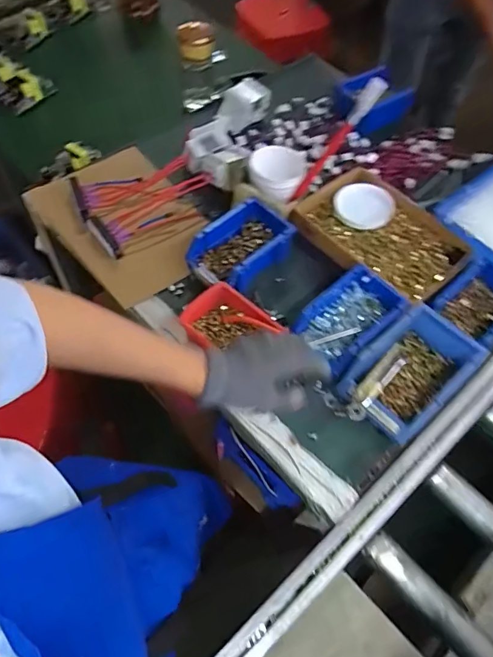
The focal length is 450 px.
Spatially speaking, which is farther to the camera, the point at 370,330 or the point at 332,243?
the point at 332,243

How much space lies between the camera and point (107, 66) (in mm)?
1303

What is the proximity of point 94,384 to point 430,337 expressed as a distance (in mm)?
715

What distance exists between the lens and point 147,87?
1.42 meters

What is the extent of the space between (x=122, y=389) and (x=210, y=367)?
0.63 meters

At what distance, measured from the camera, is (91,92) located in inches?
53.90

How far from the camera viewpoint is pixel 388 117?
953mm

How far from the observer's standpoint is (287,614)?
1.791ft

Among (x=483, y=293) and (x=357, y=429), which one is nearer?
(x=357, y=429)

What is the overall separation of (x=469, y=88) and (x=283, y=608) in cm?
154.5

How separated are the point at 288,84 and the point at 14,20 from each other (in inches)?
29.24

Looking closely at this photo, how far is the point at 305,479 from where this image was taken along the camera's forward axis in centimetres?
60.5

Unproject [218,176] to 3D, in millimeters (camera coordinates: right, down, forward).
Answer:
(-50, -268, 816)

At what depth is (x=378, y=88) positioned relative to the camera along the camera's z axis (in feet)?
2.27

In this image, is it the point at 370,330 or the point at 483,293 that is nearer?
the point at 370,330

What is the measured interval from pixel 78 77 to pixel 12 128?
288mm

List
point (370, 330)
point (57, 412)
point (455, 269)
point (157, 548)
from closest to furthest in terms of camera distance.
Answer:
point (157, 548), point (370, 330), point (455, 269), point (57, 412)

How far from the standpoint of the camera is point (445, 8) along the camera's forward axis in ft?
4.14

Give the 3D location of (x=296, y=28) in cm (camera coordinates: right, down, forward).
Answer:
(19.1, -113.5, 178.7)

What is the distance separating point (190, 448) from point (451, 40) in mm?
1345

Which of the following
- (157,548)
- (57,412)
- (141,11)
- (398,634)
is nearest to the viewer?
(157,548)

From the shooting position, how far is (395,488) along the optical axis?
2.079ft

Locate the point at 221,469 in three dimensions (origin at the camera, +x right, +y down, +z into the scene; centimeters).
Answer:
(-5.5, 31.5, 97.0)
